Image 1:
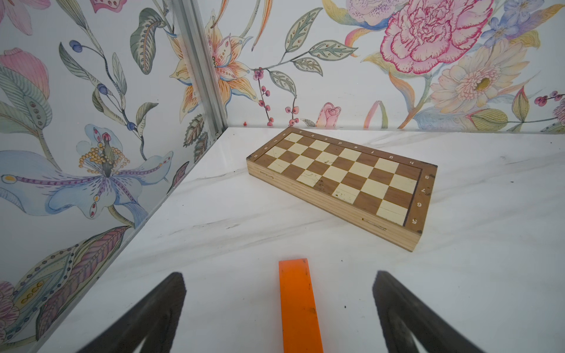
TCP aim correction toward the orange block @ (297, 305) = 0.6 inches right; 3.2 inches down.
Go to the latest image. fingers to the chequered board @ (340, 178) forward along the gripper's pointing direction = 6.5 inches.
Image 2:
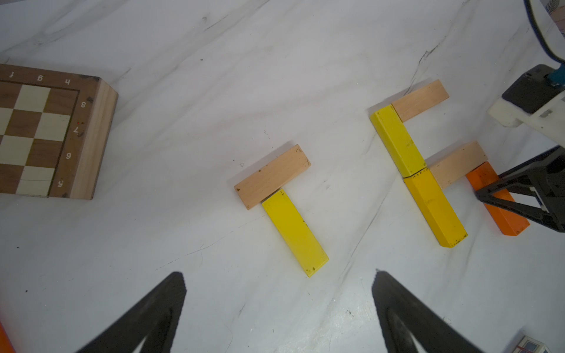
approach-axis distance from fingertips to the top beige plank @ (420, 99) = 8.8 inches.
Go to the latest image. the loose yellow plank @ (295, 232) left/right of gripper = Right.
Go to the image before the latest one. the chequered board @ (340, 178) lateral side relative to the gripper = Right.
